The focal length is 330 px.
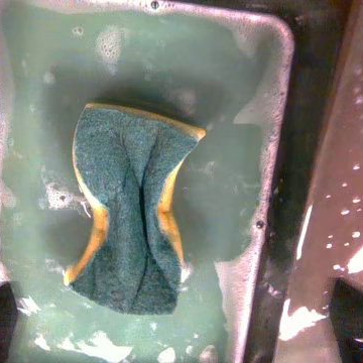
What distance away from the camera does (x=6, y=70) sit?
18.1cm

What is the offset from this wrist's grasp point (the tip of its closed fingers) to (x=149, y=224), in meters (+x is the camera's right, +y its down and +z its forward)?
(-0.015, -0.009, 0.093)

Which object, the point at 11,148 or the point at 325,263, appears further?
the point at 325,263

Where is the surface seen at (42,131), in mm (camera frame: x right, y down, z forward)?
(-82, -29, 191)

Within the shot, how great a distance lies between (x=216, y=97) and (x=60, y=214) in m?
0.121

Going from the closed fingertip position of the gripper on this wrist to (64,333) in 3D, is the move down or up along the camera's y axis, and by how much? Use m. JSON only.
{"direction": "down", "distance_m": 0.070}

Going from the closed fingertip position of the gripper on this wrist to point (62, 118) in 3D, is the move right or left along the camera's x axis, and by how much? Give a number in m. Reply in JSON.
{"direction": "left", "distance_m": 0.067}

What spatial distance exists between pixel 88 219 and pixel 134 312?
64mm

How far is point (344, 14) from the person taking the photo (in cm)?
19.9

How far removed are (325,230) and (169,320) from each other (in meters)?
0.127

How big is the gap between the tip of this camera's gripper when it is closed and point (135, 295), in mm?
106

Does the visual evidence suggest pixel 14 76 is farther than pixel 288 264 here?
No

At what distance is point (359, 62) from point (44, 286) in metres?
0.249

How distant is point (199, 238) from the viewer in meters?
0.217

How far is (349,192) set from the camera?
8.92 inches

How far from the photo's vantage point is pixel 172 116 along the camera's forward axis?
0.197m

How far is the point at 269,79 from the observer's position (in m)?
0.199

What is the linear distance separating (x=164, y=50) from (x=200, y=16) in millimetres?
27

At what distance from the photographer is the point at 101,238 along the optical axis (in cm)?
18.9

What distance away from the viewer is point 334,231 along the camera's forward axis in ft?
0.760

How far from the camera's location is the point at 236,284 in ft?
0.742

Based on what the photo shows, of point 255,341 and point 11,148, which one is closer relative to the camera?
point 11,148

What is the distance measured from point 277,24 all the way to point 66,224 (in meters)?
0.176

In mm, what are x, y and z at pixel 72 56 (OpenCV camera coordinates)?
(-62, -71, 184)

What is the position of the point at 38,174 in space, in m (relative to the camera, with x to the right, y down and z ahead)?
(-0.087, -0.004, 0.196)
